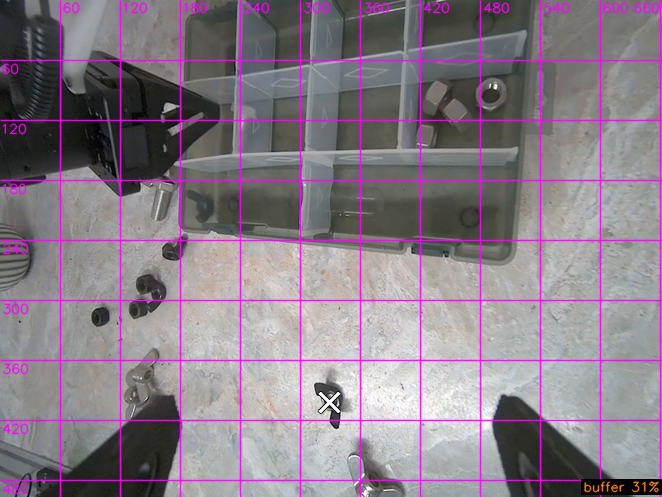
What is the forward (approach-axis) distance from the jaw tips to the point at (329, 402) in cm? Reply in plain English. Only counting the approach direction, the point at (329, 402) is forward of the fingertip plane by 14.5 cm.
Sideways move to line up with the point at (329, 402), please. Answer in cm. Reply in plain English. For the fingers to line up with the point at (329, 402), the hand should shift 0.2 cm left.
